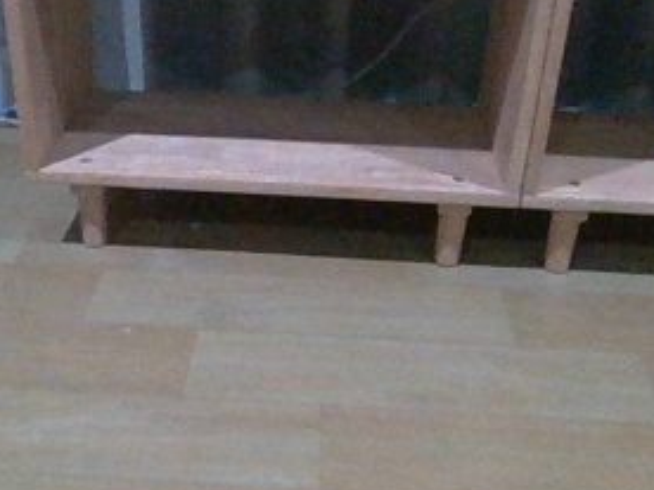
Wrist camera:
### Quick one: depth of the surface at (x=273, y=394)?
Around 95.5 centimeters.

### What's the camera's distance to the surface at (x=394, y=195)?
Close to 116.0 centimeters.

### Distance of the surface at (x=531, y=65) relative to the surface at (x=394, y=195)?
Close to 21.5 centimeters.

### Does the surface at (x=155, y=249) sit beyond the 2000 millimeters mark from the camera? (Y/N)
N

